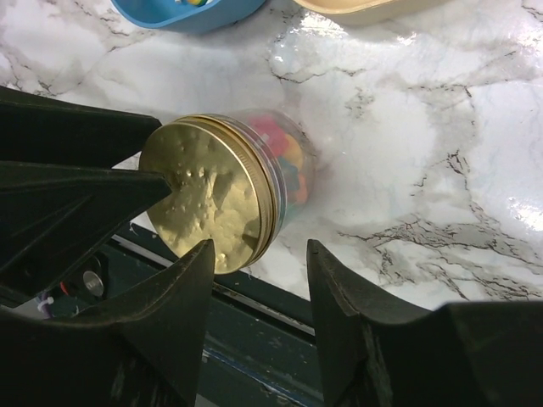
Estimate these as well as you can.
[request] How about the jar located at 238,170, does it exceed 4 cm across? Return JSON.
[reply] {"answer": true}
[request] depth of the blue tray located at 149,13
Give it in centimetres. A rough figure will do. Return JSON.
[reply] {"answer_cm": 20}
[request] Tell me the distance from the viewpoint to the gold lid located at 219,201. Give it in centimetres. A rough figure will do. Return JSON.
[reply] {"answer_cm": 16}
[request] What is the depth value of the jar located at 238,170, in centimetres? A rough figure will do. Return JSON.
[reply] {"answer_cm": 15}
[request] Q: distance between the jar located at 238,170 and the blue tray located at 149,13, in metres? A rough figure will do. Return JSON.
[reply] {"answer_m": 0.13}
